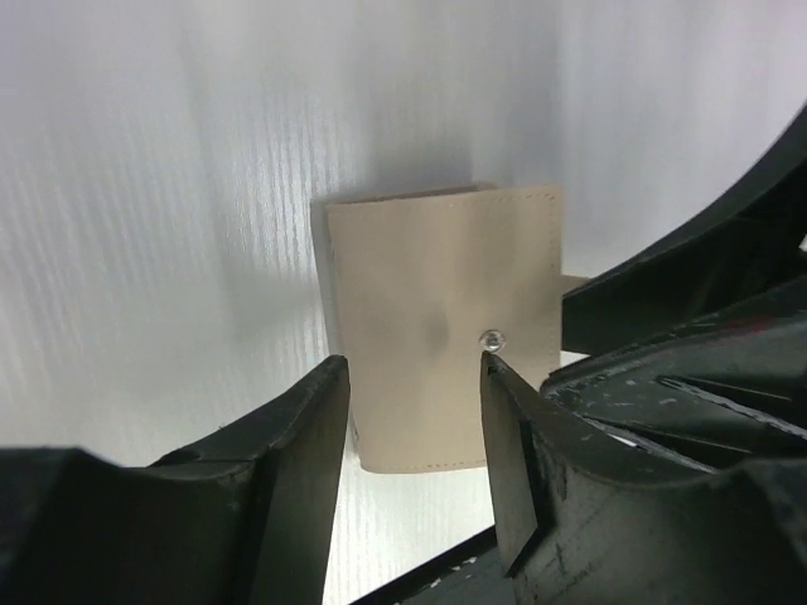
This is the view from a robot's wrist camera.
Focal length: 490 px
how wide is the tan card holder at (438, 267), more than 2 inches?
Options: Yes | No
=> Yes
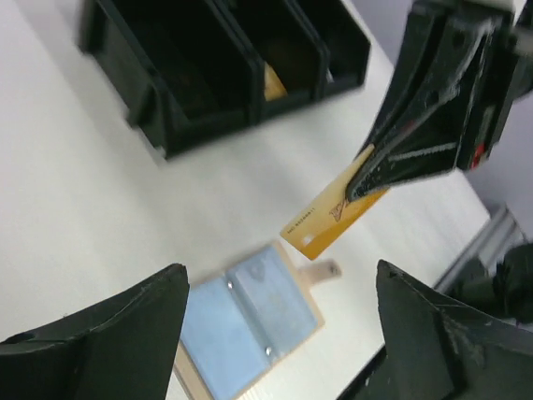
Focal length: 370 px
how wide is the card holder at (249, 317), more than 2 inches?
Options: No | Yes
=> Yes
